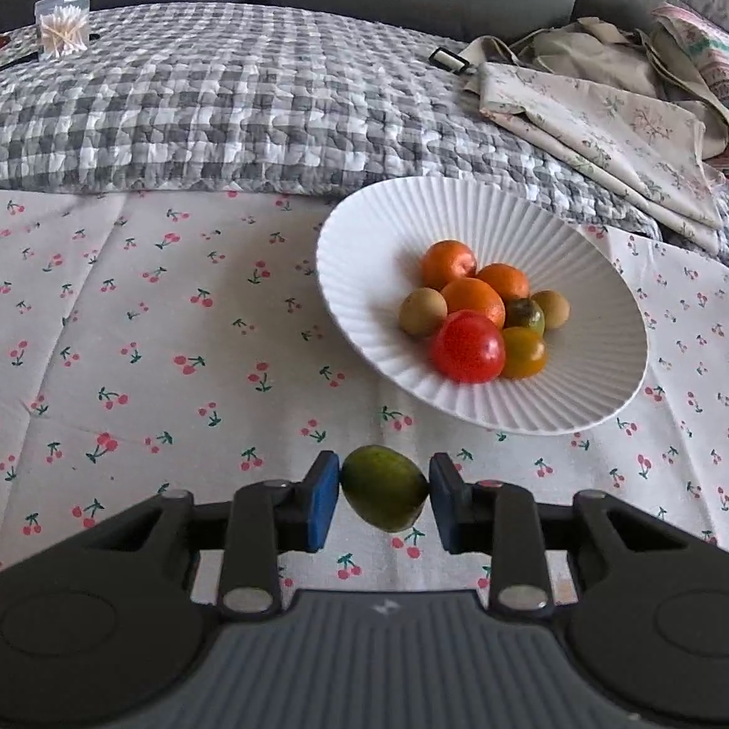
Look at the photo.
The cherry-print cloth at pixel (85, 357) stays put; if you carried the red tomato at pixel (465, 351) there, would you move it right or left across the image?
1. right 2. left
2. left

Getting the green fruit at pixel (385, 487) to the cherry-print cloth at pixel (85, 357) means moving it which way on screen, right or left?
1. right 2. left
2. left

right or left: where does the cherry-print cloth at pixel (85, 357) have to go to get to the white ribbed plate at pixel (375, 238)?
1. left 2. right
2. right

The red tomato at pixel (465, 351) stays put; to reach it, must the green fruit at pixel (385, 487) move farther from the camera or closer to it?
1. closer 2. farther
2. farther

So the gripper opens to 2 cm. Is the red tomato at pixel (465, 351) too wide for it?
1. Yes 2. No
1. Yes

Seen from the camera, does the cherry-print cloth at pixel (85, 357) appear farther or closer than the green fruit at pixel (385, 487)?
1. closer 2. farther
2. farther

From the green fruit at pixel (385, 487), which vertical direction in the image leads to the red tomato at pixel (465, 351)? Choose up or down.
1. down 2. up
2. up

